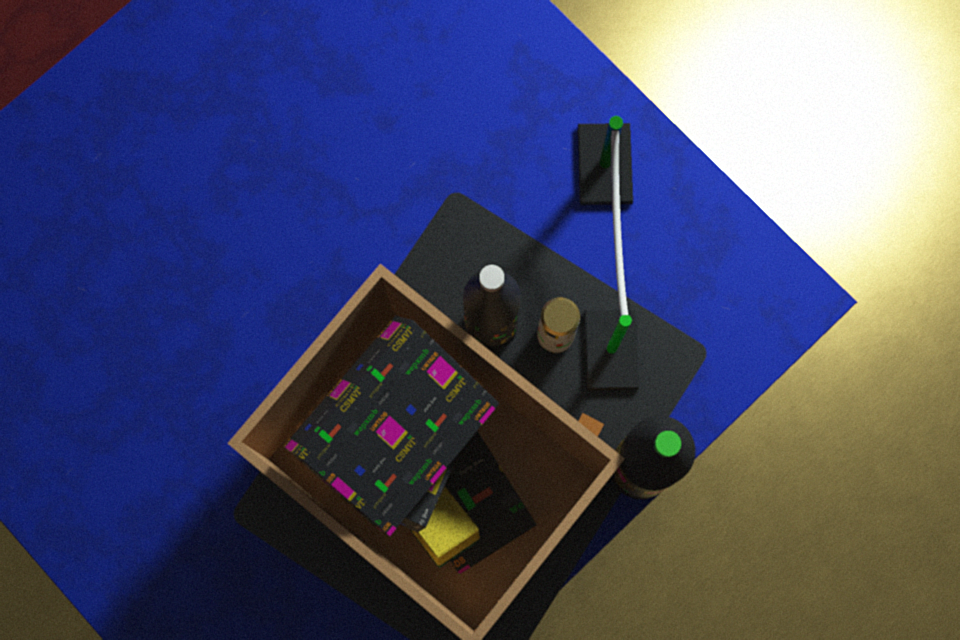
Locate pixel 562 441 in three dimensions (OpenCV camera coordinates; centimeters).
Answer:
(11.4, 16.7, 191.0)

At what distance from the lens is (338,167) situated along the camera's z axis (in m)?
2.05

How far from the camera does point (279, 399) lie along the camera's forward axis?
1769 millimetres

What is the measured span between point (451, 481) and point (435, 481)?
0.439ft

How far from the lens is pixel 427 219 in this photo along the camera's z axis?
2.03 m

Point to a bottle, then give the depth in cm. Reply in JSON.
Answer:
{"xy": [492, 307], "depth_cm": 177.7}

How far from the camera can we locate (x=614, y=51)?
2.94 metres

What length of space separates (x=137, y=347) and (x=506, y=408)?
53.9 centimetres

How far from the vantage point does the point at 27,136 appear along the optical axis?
2.06m

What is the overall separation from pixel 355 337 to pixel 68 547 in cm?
50.2

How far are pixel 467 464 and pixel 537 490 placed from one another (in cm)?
10.8

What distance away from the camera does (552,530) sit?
1.94 m

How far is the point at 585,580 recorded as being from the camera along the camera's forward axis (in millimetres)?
2717

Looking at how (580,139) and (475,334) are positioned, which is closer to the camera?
(475,334)

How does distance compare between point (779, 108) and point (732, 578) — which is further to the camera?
point (779, 108)

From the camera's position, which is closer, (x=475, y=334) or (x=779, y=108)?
(x=475, y=334)

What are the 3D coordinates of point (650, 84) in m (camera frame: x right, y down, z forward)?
(0.359, -0.496, 2.922)

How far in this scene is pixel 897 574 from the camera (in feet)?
8.91
